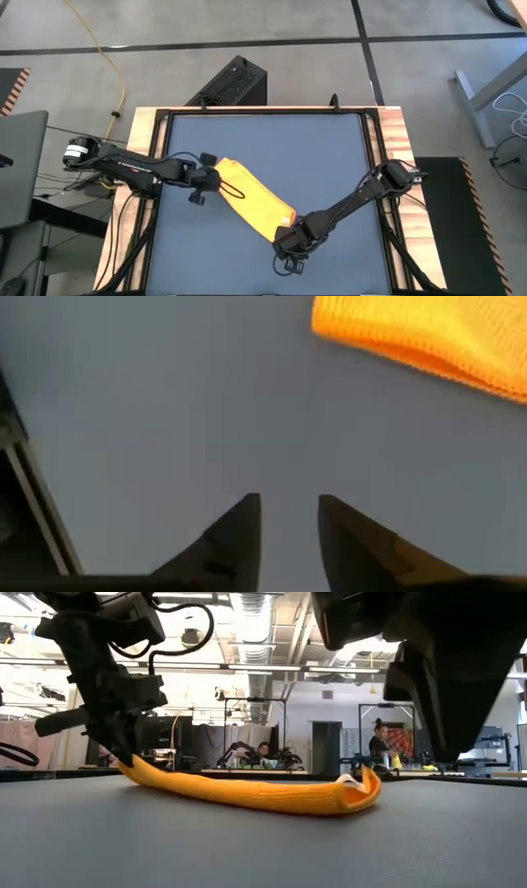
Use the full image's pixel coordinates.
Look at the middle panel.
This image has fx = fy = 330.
From the fingertips, the distance to the towel at (x=460, y=322) comes to 3.8 inches.
